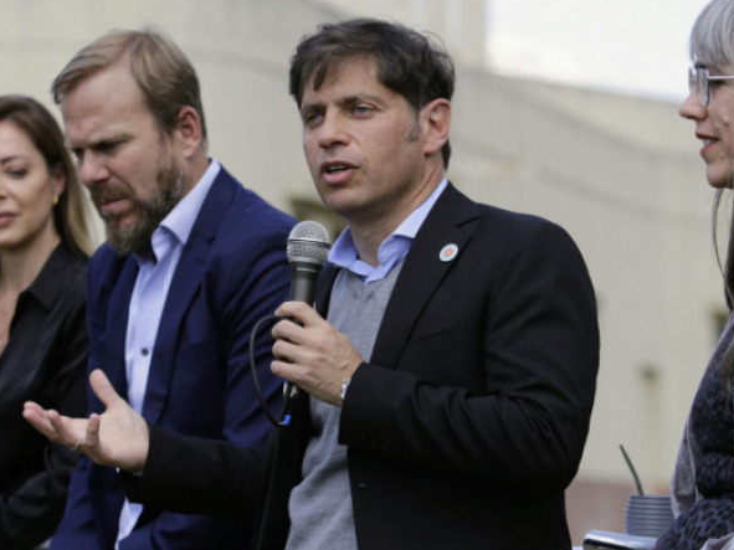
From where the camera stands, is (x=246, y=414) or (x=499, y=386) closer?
(x=499, y=386)

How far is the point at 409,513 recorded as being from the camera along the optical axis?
593 centimetres

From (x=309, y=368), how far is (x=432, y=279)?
1.78 ft

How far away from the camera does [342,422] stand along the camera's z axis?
229 inches

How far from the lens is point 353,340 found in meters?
6.40

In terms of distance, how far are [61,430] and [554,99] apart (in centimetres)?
3670

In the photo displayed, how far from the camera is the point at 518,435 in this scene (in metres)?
5.69

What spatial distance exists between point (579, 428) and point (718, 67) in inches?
32.9

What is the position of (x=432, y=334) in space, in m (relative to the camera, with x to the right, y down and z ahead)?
(0.15, 0.13, 6.08)

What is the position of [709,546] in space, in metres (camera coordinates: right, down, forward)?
(0.63, 0.50, 5.09)

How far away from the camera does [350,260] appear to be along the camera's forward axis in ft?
22.2

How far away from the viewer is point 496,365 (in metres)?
5.92

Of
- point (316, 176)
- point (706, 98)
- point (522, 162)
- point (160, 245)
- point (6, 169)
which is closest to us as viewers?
point (706, 98)

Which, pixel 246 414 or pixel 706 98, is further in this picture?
pixel 246 414

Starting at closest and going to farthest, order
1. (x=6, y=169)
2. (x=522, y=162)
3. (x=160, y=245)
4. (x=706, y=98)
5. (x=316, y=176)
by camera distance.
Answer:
1. (x=706, y=98)
2. (x=316, y=176)
3. (x=160, y=245)
4. (x=6, y=169)
5. (x=522, y=162)

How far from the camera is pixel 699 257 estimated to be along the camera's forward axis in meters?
39.6

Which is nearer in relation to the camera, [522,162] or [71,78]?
[71,78]

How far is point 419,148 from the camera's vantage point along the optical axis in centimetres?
666

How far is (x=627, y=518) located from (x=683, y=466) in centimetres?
84

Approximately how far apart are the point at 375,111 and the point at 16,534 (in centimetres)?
274

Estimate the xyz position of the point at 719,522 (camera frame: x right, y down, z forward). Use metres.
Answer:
(0.68, 0.48, 5.35)

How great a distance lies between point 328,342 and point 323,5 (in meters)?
22.0

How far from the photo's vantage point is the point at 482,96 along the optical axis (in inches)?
1316
